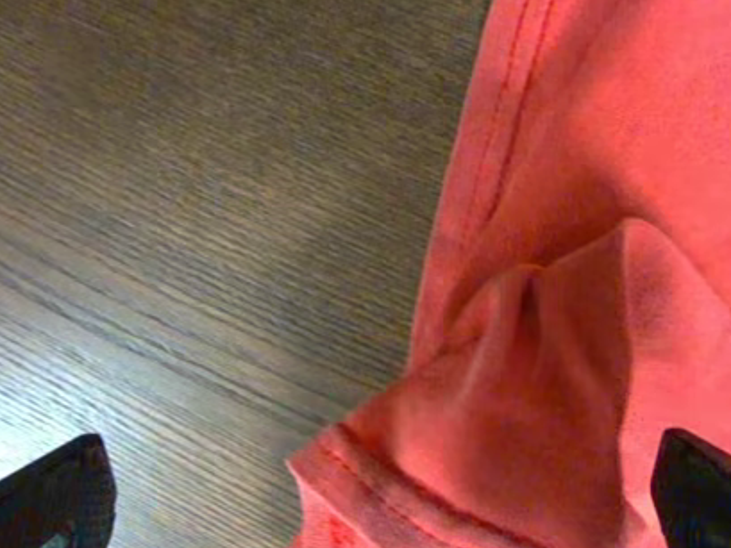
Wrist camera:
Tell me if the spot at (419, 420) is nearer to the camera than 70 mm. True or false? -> False
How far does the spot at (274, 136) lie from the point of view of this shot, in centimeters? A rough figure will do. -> About 16 cm
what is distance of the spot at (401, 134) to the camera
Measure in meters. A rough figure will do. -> About 0.16 m
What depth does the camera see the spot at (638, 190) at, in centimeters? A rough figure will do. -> About 15 cm
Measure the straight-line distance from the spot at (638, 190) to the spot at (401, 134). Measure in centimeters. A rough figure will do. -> About 6 cm
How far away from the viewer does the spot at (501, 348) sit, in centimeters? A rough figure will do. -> About 15 cm
